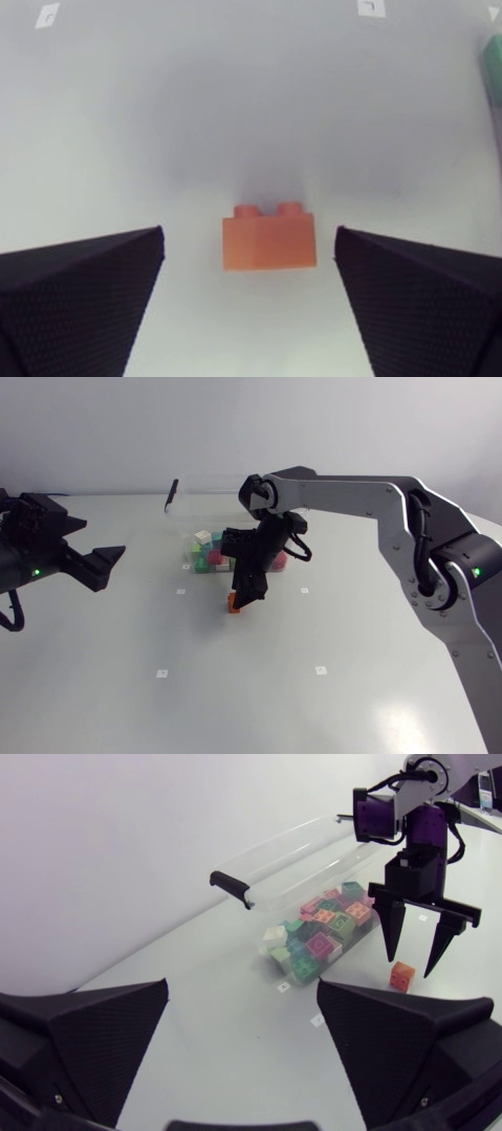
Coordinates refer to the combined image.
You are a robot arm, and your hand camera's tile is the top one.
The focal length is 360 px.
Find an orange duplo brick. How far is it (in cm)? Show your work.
Position in the image: (269, 239)
Endpoints: (223, 239), (313, 233)
Span in the image = √((313 - 223)² + (239 - 233)²) = 90 px
Physical span ≈ 3.0 cm
Depth = focal length × physical span / span in the image = 360 × 3.0 / 90 = 12.0 cm
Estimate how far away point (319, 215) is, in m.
0.15
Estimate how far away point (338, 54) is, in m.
0.17
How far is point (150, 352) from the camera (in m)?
0.14
